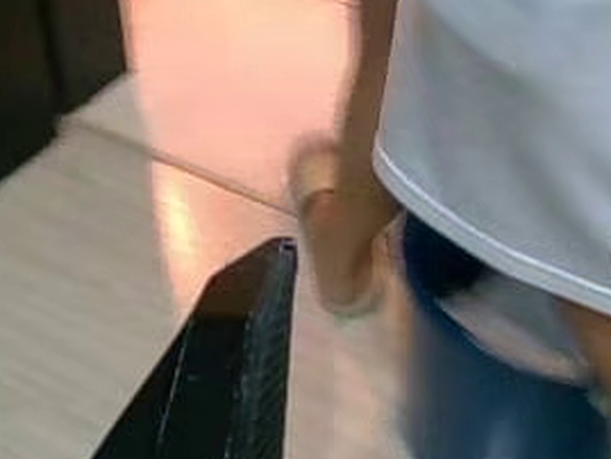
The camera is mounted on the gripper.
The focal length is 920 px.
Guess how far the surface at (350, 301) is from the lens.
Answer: approximately 107.8 centimetres
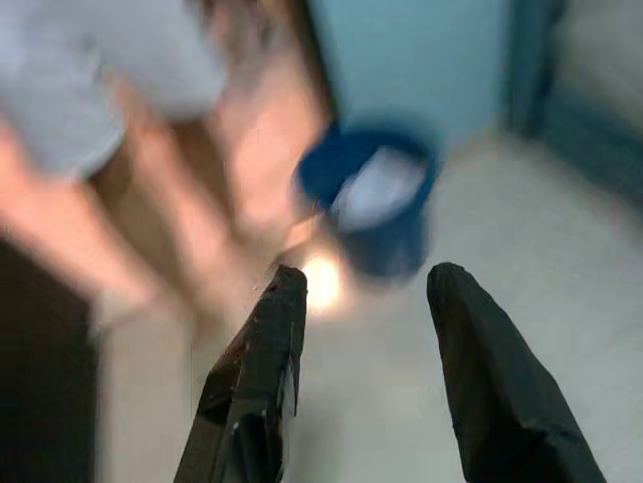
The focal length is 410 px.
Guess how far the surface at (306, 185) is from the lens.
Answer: approximately 94.3 centimetres
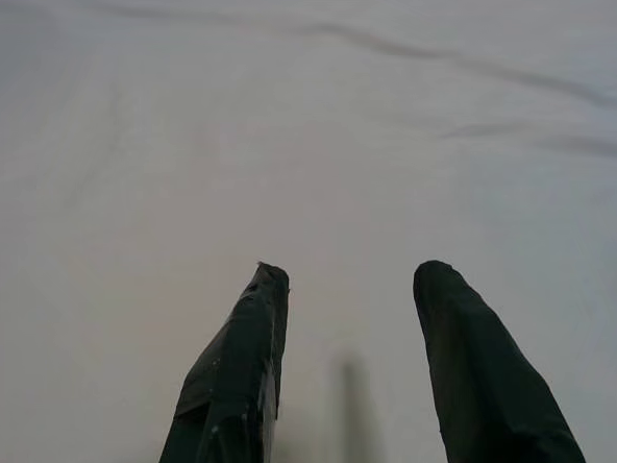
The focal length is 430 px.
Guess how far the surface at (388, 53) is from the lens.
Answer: approximately 37.7 centimetres
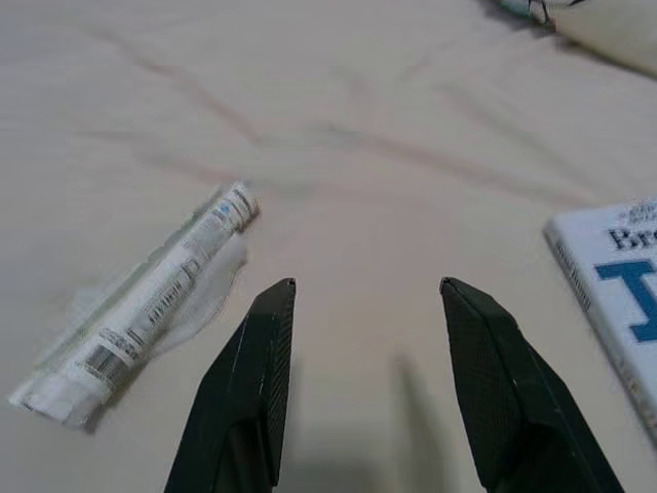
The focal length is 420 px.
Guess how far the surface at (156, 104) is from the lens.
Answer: approximately 34.4 centimetres
